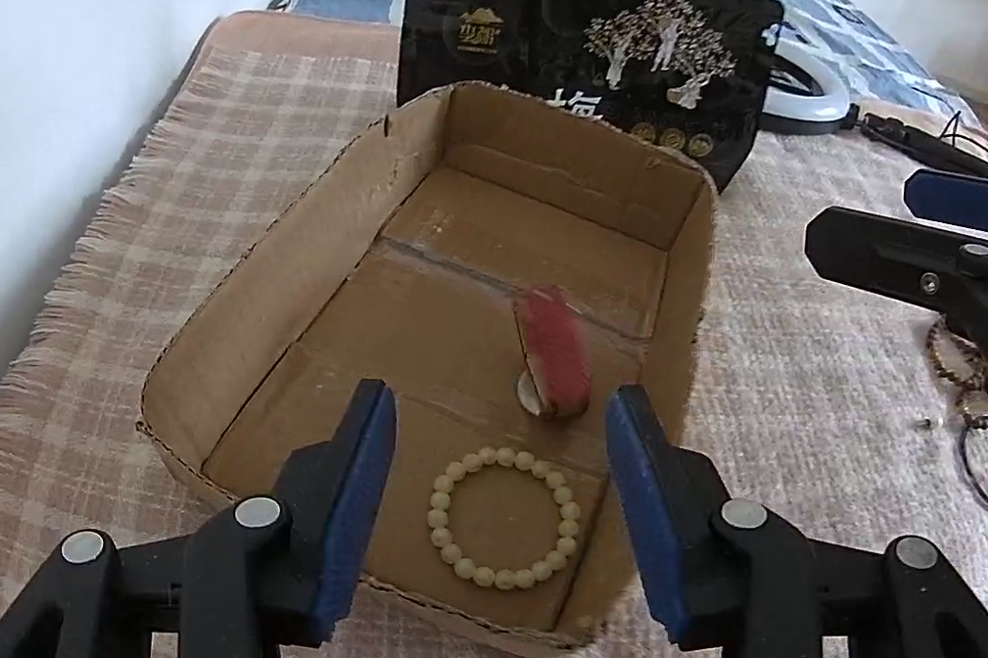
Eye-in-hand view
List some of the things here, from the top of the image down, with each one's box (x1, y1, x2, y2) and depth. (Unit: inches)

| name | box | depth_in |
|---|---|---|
| cardboard box | [141, 83, 715, 656] | 12.4 |
| red object | [514, 285, 591, 417] | 10.1 |
| beige bead bracelet | [427, 446, 581, 590] | 8.8 |

